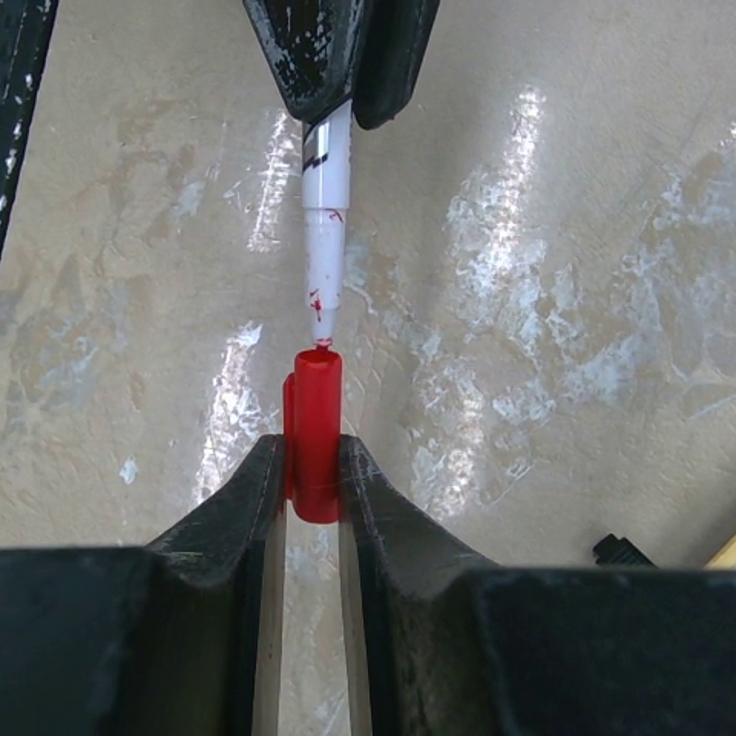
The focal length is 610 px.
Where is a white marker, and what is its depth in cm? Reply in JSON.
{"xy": [328, 138], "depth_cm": 11.7}
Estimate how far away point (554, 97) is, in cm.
22.6
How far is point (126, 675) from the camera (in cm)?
3.6
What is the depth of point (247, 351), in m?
0.23
